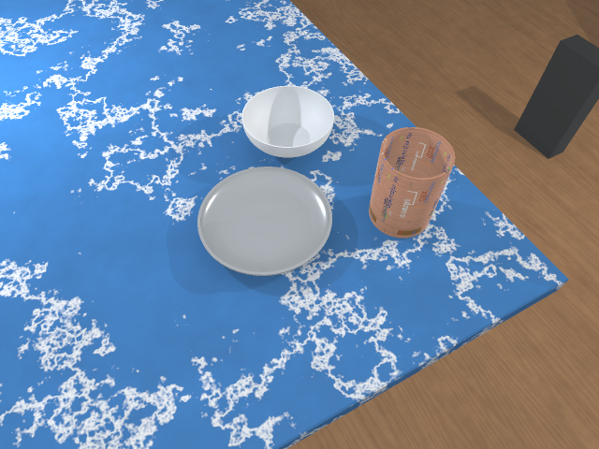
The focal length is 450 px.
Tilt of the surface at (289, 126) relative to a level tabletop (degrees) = 3°
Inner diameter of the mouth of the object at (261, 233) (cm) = 16 centimetres
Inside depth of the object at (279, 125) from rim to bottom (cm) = 4 centimetres
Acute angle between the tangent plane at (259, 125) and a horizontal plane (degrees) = 38°
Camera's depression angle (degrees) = 54°
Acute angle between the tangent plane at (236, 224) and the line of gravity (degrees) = 90°
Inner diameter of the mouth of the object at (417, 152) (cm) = 8 centimetres
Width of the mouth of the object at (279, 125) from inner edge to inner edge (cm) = 12 centimetres
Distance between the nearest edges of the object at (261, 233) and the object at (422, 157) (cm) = 5 centimetres
